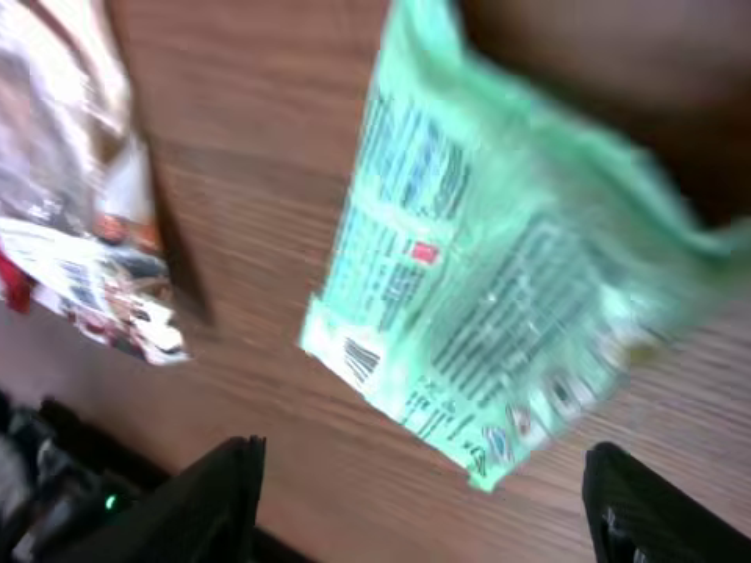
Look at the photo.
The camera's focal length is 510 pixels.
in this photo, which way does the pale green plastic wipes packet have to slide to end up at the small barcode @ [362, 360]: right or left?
left
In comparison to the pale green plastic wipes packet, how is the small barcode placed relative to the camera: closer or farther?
farther
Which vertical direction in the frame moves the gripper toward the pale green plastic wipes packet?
up
